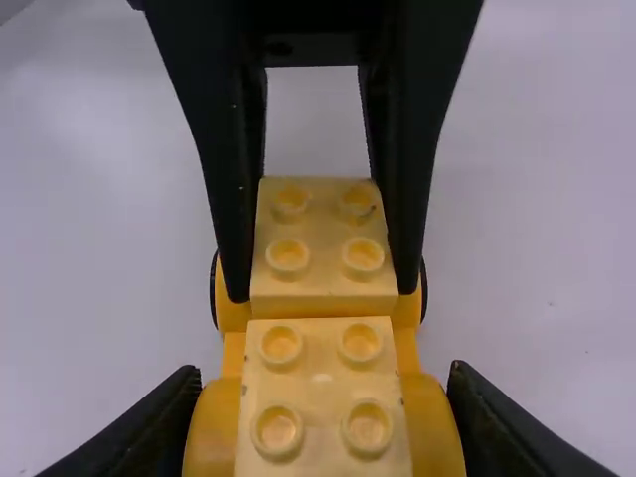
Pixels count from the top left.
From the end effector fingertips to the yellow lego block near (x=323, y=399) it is 2.2 cm.
